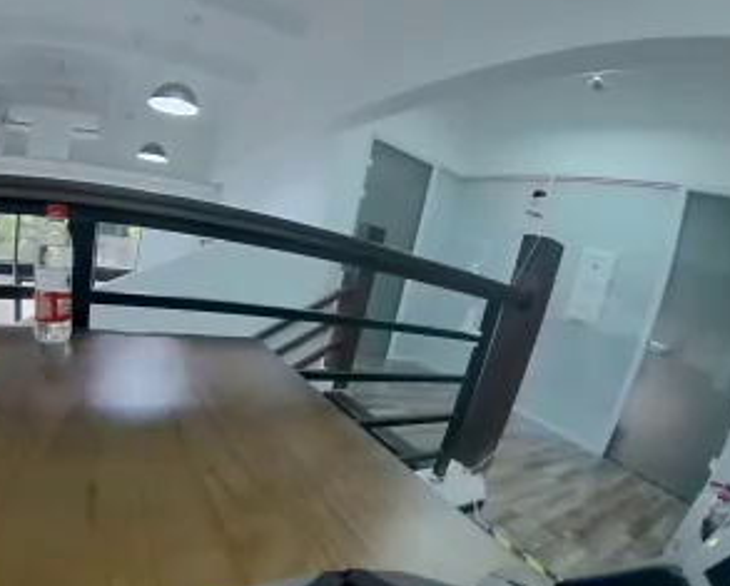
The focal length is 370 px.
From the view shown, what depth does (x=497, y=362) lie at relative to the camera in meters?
1.64

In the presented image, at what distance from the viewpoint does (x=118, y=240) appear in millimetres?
5467

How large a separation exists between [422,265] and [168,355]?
31.11 inches

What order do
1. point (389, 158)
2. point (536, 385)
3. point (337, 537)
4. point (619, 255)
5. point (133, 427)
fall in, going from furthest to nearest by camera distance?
point (389, 158)
point (536, 385)
point (619, 255)
point (133, 427)
point (337, 537)

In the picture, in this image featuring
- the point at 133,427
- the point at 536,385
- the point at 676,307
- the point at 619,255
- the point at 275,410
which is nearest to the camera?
the point at 133,427

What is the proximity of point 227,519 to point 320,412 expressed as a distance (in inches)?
10.34

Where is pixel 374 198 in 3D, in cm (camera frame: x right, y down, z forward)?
(10.4, -95.5, 389.3)

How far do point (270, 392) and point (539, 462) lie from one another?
255.7cm

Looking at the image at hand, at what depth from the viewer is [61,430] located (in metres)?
0.28

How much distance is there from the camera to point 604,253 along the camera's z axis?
10.233 feet

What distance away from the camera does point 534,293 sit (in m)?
1.61

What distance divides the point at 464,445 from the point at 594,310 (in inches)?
87.10

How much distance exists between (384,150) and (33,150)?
4903 millimetres

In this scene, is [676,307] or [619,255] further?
[619,255]

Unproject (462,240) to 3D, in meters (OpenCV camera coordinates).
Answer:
(1.073, -0.598, 4.268)

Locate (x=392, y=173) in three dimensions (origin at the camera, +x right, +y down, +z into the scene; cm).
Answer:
(28.5, -123.4, 397.2)

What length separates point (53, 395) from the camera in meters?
0.34

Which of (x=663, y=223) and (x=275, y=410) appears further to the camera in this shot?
(x=663, y=223)

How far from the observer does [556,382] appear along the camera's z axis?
3.27 meters

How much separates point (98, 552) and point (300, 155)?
3988mm

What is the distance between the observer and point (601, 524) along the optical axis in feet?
5.53

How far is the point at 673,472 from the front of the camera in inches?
93.08

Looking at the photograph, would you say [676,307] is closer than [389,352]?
Yes
